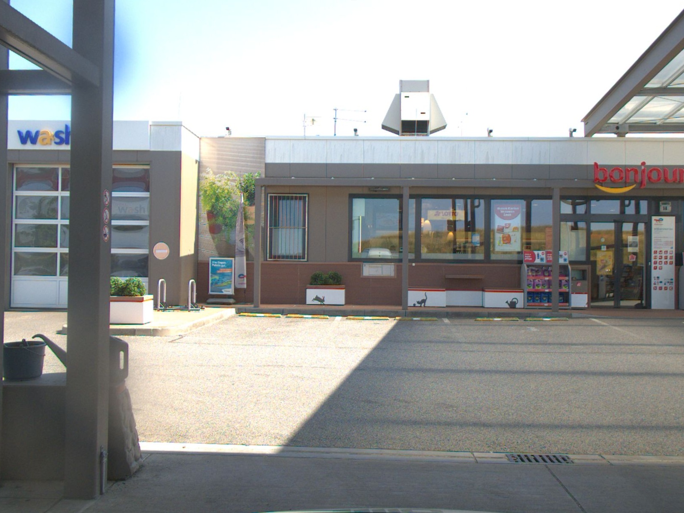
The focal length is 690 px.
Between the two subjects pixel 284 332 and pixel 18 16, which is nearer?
pixel 18 16

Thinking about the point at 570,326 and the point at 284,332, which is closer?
the point at 284,332

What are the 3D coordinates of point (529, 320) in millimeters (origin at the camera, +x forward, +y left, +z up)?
(15685, -4266, -1399)

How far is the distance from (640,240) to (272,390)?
546 inches

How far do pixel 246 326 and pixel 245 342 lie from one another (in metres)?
2.56

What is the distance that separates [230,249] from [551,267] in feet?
28.3

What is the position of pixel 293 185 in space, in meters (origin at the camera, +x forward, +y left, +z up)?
(17.30, 1.20, 1.69)

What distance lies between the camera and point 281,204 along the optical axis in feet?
70.7

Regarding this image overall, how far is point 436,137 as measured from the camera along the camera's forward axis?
60.8 ft

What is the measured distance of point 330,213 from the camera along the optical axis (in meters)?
18.7

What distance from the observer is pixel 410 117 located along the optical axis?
2066 centimetres

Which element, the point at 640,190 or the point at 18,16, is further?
the point at 640,190

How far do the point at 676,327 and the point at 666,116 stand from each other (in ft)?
20.4

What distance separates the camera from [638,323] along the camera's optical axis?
49.3ft

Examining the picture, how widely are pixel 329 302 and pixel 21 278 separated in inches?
308

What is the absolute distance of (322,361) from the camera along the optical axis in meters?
10.00

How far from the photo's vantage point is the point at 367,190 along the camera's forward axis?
18.7 m

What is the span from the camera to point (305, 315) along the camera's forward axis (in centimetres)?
1613

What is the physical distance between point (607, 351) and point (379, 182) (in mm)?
7424

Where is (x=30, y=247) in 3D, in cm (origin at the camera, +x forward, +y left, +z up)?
(1990, 894, 26)

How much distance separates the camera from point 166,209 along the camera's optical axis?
17165 millimetres

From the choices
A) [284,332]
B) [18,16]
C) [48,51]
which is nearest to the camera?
[18,16]

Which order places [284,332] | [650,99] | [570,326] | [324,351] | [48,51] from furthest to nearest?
1. [650,99]
2. [570,326]
3. [284,332]
4. [324,351]
5. [48,51]
